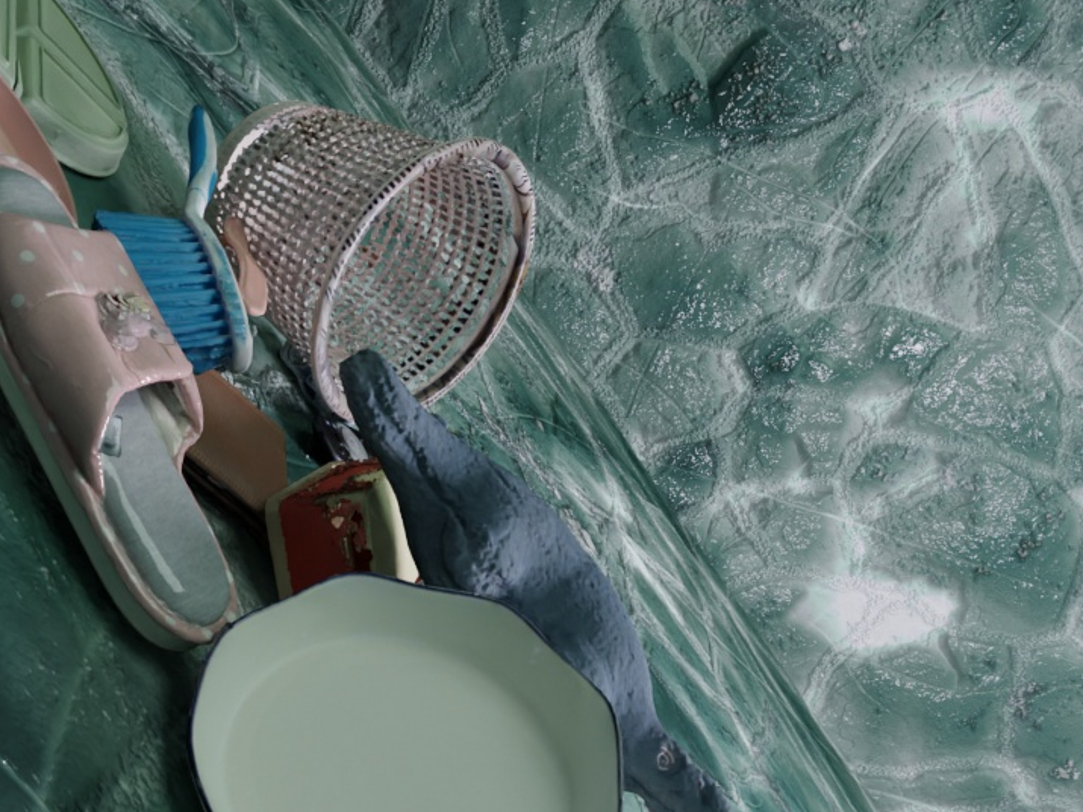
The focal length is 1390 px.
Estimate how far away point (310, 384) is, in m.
1.10
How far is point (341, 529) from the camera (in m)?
0.84
